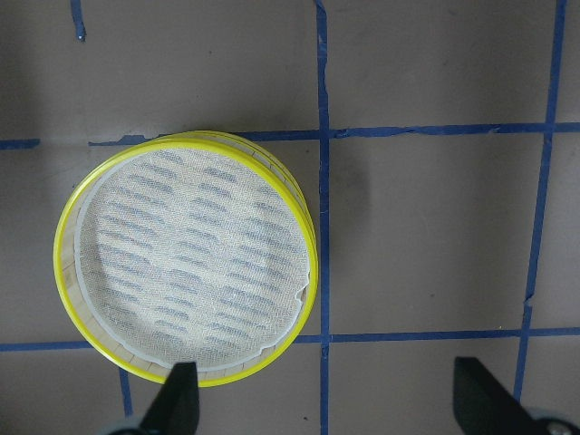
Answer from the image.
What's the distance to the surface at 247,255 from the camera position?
0.383 m
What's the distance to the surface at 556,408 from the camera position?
0.521 m
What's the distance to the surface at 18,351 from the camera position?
0.503 m
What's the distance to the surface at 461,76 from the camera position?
0.427 m
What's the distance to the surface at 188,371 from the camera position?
0.138 m
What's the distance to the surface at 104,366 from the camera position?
0.507 m
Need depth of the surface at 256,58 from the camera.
0.423 m
